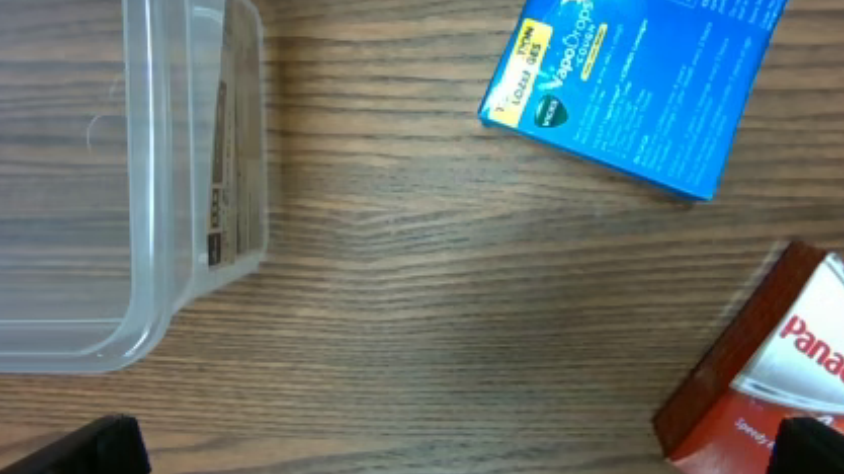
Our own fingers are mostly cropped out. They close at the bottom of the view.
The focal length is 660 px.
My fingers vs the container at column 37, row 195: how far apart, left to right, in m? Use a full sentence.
The off-center distance of the container at column 37, row 195 from the gripper centerline is 0.173 meters to the left.
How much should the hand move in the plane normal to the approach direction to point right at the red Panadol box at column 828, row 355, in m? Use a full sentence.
The alignment correction needed for the red Panadol box at column 828, row 355 in the gripper's frame is 0.122 meters to the right and 0.057 meters down.
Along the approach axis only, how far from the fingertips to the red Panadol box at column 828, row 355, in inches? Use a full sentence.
Along the tool axis, the red Panadol box at column 828, row 355 sits beyond the tool tip by 4.0 inches.
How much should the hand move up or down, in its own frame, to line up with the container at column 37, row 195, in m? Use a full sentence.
The up/down offset of the container at column 37, row 195 from the tool axis, in the tool frame, is 0.035 meters down.
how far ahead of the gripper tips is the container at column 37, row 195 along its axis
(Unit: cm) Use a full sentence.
Along the gripper's pointing direction, the container at column 37, row 195 lies ahead of the fingertips by 17.9 centimeters.
